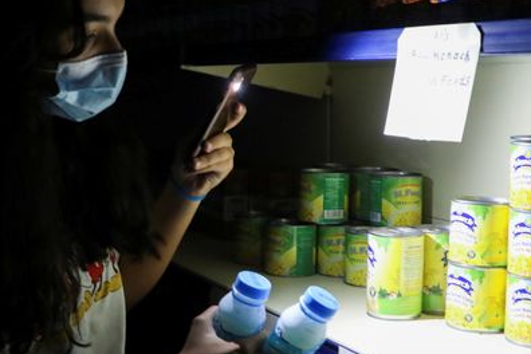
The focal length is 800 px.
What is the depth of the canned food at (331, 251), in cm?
194.0
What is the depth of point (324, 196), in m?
1.951
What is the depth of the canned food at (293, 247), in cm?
193.8
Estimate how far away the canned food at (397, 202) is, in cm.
187.0
